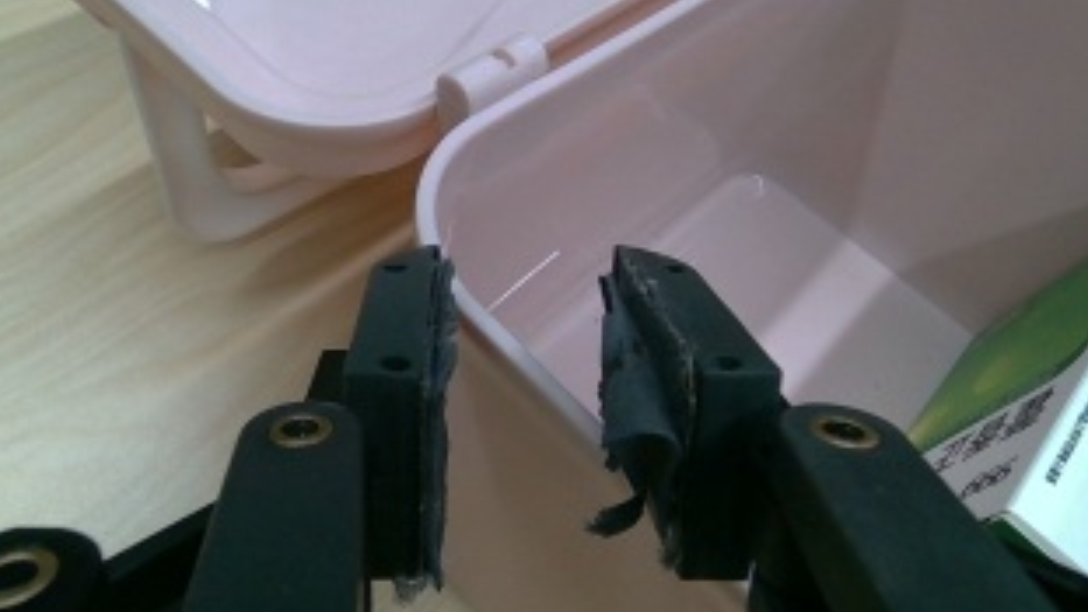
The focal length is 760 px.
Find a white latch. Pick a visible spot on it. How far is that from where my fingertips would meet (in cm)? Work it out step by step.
Where the fingertips would meet: pixel (534, 319), depth ≈ 11.2 cm
White latch: pixel (509, 68), depth ≈ 11.8 cm
Ahead = object depth − fingertip depth = 11.8 − 11.2 = 0.6 cm
Right of the fingertips ≈ -0.3 cm
Down from the fingertips ≈ -3.9 cm
Straight-line distance = √(ahead² + right² + down²) = √(0.6² + (-0.3)² + (-3.9)²) = 4.0 cm
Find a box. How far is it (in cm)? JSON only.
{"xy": [1061, 424], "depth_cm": 14.8}
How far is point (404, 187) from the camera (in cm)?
27.8
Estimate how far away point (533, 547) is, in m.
0.131
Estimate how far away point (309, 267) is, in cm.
25.3
